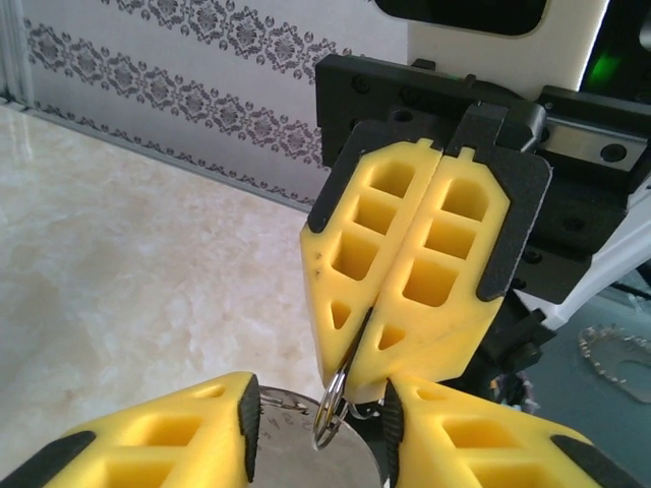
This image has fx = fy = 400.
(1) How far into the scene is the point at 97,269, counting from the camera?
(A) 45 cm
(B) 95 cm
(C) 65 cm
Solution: (A)
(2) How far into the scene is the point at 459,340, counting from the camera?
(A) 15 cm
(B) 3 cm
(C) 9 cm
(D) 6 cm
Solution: (C)
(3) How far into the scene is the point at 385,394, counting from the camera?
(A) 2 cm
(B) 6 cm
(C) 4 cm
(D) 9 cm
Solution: (D)
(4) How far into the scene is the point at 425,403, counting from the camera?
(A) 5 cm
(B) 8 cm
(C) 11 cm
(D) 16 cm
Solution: (B)
